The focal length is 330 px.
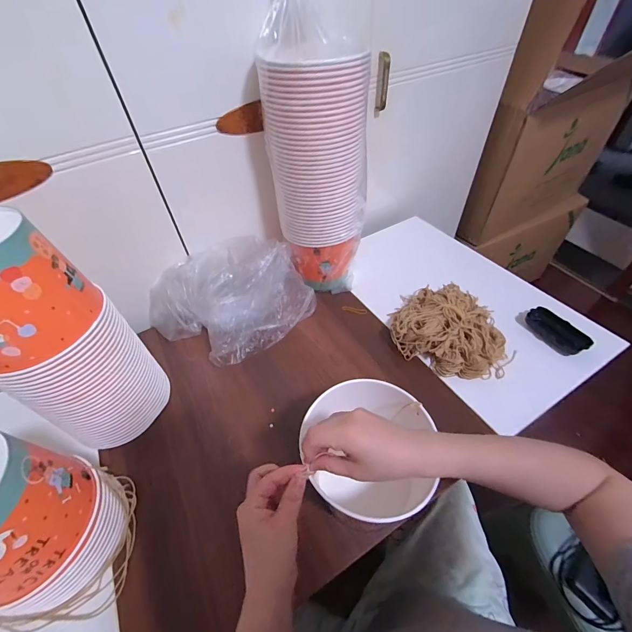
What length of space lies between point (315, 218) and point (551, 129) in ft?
2.990

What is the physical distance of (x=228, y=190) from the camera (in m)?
0.876

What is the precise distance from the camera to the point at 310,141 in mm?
526

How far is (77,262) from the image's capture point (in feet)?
1.940

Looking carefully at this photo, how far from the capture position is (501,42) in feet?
2.687

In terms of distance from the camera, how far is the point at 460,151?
3.491 feet

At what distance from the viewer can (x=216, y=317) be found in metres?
0.611

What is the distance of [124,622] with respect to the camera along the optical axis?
1.287 feet

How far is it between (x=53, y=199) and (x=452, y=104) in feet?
3.541

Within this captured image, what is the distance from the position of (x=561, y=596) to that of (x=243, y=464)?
650mm

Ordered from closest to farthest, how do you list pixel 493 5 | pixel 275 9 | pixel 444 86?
pixel 275 9 < pixel 493 5 < pixel 444 86

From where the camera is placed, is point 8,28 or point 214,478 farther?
point 8,28

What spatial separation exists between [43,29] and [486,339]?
42.67 inches

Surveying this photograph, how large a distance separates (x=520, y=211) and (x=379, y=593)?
4.290 feet

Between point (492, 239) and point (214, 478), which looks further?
point (492, 239)

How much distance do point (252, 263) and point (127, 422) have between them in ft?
1.161

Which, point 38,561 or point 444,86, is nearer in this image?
point 38,561

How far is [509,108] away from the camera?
2.937ft

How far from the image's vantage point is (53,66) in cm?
70.8

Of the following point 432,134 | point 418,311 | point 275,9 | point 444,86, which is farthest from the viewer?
point 432,134

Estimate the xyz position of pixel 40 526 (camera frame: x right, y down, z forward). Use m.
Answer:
(-0.292, 0.223, 0.345)

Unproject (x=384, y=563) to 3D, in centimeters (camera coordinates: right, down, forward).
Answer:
(12.6, 45.2, 59.6)

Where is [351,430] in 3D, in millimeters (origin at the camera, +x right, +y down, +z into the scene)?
(34, 107, 305)
